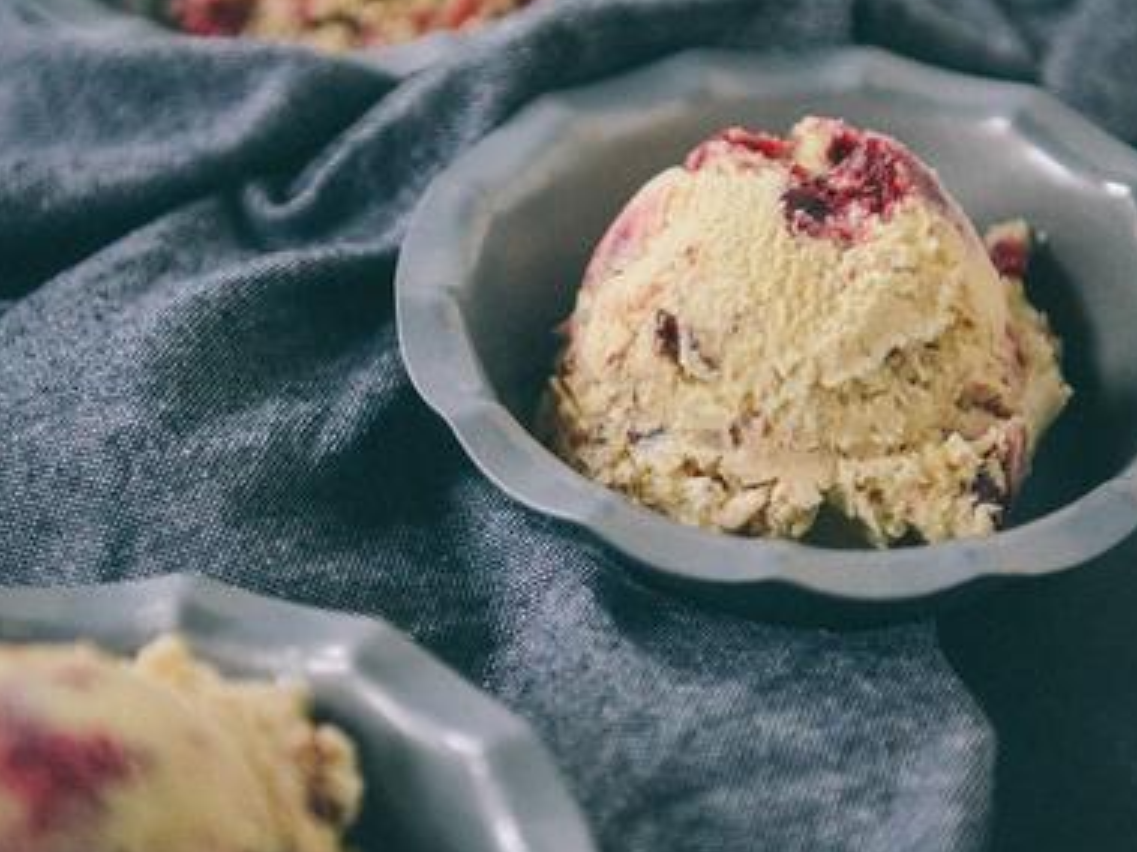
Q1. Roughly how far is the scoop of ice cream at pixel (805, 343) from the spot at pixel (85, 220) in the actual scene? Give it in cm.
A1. around 10.8 centimetres

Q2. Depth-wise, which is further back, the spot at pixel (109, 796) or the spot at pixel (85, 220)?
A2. the spot at pixel (85, 220)

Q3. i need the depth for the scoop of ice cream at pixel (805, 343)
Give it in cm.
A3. around 42.2 centimetres

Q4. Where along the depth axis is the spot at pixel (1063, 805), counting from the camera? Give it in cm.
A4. around 41.3 centimetres

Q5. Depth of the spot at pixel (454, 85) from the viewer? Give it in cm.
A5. around 46.0 centimetres

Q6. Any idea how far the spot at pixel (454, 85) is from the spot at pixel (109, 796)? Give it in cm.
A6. around 13.2 centimetres

